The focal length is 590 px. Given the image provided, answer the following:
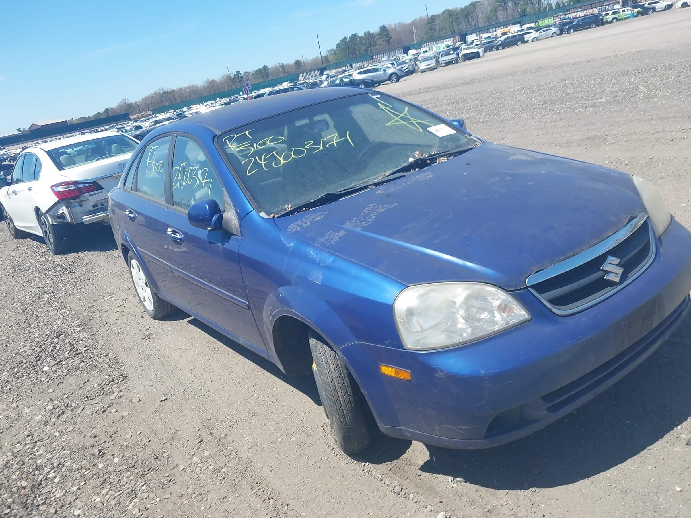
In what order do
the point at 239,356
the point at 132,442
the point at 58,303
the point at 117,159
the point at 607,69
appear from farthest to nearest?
the point at 607,69 > the point at 117,159 > the point at 58,303 > the point at 239,356 > the point at 132,442

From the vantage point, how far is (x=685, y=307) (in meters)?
3.11

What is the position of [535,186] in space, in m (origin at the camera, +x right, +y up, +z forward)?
(1.02, 0.39, 3.17)

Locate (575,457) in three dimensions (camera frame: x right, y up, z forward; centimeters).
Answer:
(110, -95, 281)

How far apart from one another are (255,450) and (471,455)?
126 centimetres

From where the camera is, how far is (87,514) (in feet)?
10.3

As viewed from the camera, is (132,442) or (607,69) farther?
(607,69)

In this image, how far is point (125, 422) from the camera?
4046mm

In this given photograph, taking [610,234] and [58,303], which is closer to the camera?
[610,234]

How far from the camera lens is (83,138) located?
9833mm

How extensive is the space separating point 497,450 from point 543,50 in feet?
125

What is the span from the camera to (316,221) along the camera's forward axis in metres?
3.20

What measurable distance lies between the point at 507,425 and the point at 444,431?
0.89ft

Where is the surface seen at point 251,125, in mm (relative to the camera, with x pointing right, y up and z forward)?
(-639, 905, 3972)

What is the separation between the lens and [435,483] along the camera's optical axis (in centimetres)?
286

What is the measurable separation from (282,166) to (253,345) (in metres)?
1.15

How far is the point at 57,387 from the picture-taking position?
4.80 meters

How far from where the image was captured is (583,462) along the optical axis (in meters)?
2.77

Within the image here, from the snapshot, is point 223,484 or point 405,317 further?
point 223,484

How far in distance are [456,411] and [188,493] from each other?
162 centimetres

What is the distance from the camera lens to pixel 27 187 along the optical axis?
9962mm

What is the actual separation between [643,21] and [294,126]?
50.2 m

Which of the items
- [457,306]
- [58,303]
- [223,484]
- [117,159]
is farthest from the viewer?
[117,159]
